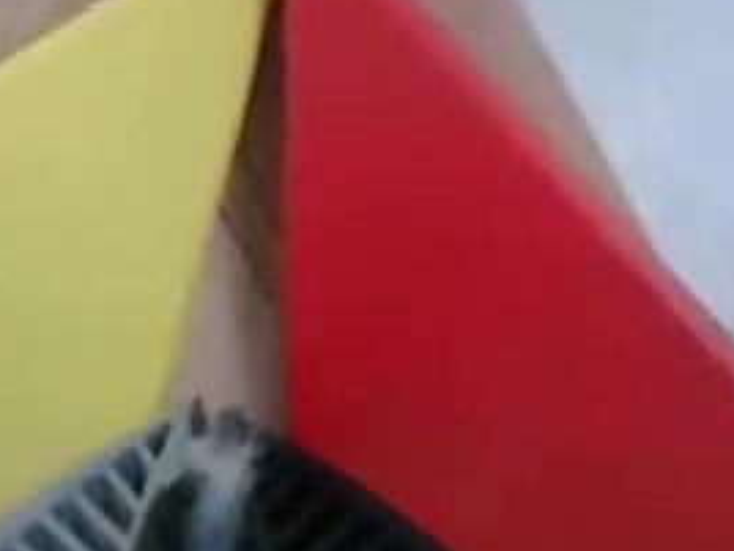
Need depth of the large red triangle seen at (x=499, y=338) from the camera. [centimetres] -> 11.9 centimetres.
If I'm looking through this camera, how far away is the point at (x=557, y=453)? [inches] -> 4.8 inches.
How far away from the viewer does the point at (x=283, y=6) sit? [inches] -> 4.5 inches.
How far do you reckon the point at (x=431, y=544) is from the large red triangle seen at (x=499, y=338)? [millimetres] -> 23 millimetres.
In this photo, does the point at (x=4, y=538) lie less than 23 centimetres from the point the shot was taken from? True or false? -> True.
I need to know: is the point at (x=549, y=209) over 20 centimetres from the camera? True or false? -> False.
